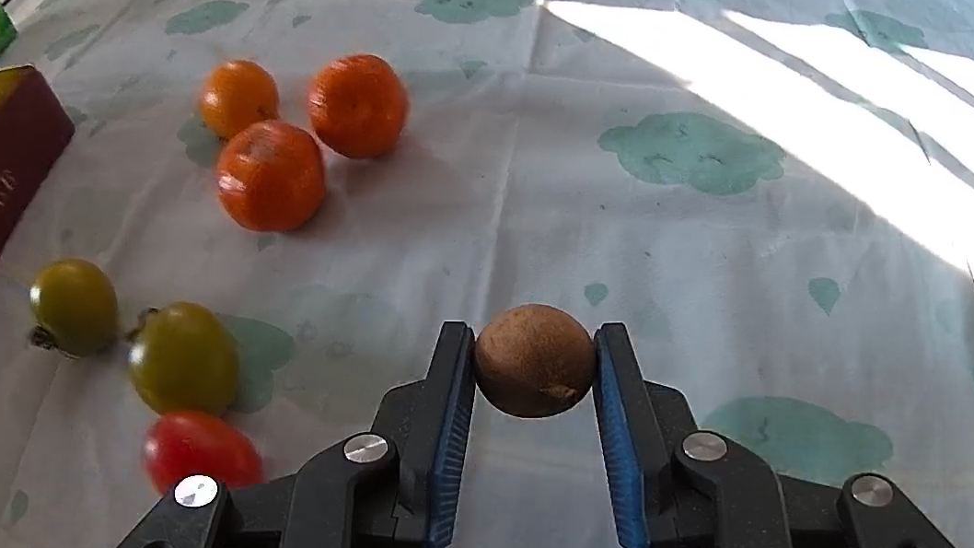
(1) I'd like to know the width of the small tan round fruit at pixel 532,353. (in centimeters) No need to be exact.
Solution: I'd put it at 2 cm.
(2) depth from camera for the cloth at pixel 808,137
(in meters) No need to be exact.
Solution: The cloth at pixel 808,137 sits about 0.21 m away.
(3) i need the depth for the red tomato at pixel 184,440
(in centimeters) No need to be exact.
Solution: Somewhere near 12 cm.
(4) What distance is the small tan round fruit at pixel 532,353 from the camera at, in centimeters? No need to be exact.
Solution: Looks like 10 cm.
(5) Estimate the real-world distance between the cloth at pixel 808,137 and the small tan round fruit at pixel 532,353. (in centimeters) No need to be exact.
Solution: The distance is about 17 cm.
